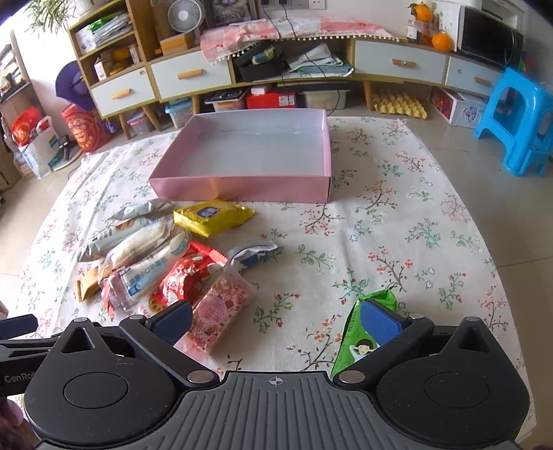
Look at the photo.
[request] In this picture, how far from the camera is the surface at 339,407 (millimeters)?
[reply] The camera is 46 millimeters from the surface at 339,407.
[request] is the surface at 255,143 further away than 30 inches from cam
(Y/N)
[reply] N
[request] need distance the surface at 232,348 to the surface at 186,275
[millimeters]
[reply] 82 millimeters
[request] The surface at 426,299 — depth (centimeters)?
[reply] It's 23.7 centimeters away.
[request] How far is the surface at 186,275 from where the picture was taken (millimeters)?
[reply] The depth is 231 millimeters.
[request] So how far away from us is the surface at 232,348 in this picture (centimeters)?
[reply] Maybe 23.0 centimeters.
